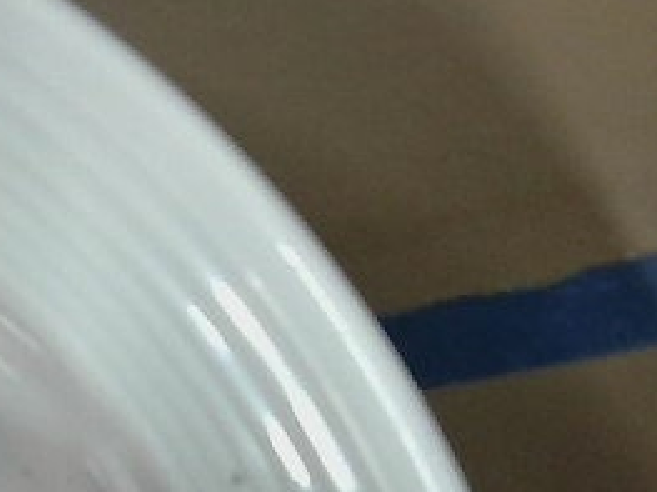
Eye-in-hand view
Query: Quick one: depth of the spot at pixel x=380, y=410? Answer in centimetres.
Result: 10.8 cm
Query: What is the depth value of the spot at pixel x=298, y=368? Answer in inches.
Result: 4.4 in
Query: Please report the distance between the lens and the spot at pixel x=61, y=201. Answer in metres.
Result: 0.117 m
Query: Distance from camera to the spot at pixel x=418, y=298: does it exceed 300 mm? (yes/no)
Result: no
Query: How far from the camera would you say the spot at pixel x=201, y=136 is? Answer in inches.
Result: 4.2 in
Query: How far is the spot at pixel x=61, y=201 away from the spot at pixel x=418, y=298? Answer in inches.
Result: 1.7 in
